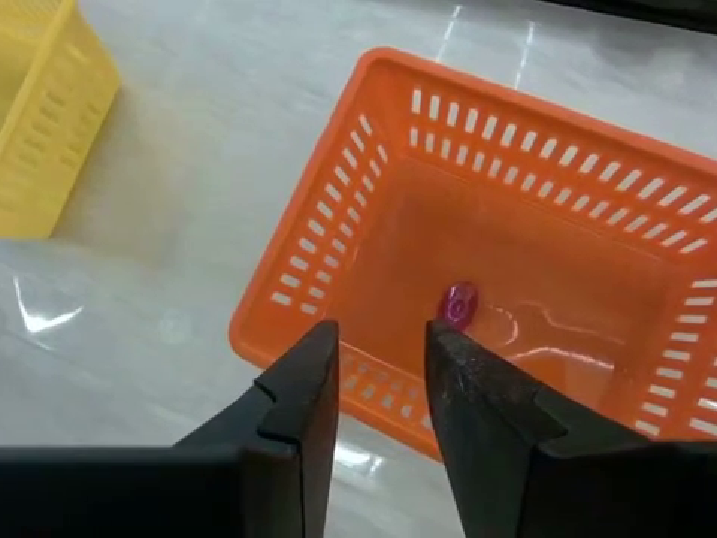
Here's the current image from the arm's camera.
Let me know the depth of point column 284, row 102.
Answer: about 22.7 centimeters
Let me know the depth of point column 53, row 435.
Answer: about 21.6 centimeters
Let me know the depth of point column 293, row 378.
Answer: about 7.6 centimeters
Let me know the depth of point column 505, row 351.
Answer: about 19.7 centimeters
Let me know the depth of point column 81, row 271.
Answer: about 22.7 centimeters
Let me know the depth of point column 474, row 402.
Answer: about 7.9 centimeters
